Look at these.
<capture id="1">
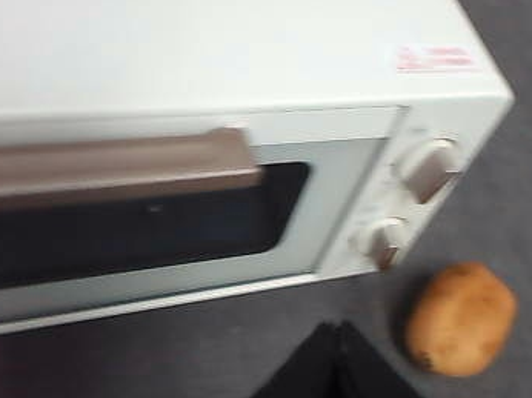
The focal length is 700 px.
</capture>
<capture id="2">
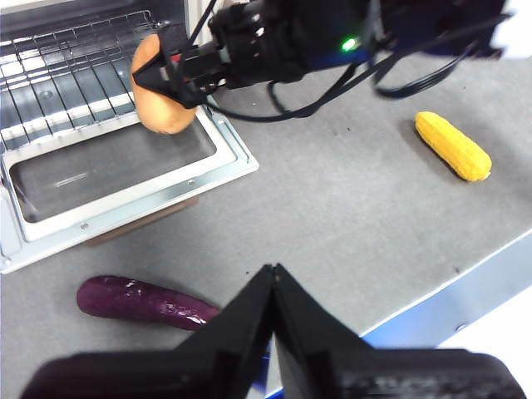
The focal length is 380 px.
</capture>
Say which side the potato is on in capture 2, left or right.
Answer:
left
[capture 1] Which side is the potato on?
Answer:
right
